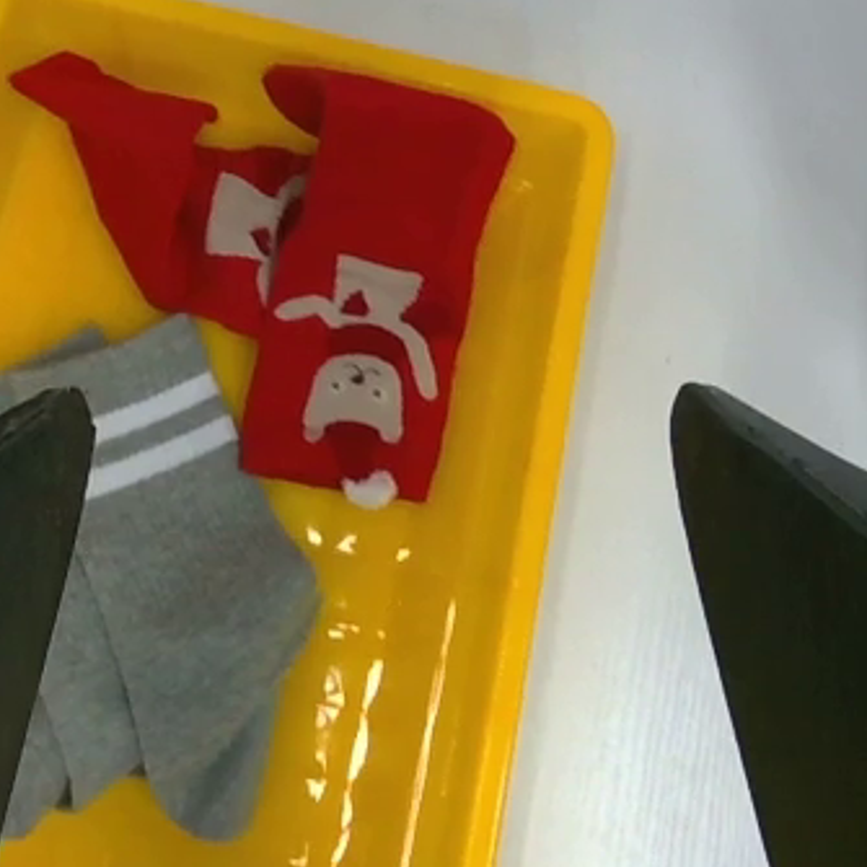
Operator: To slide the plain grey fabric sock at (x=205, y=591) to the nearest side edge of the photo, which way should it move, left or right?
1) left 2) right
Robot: 1)
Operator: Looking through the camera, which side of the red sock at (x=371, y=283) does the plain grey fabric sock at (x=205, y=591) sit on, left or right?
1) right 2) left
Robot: 2)
